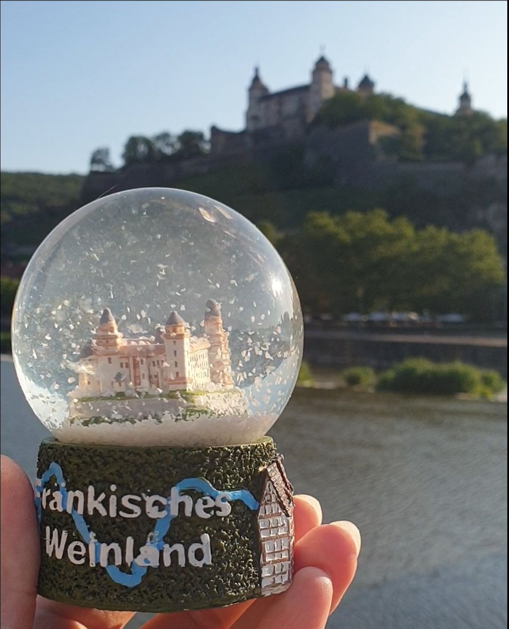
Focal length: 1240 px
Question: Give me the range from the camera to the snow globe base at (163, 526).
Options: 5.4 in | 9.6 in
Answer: 9.6 in

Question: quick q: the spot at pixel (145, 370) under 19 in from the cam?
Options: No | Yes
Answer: Yes

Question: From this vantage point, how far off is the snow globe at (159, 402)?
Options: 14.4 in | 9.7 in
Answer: 9.7 in

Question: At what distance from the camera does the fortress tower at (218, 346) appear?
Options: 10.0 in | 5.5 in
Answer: 10.0 in

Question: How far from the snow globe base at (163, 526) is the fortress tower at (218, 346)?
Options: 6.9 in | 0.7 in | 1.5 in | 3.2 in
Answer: 1.5 in

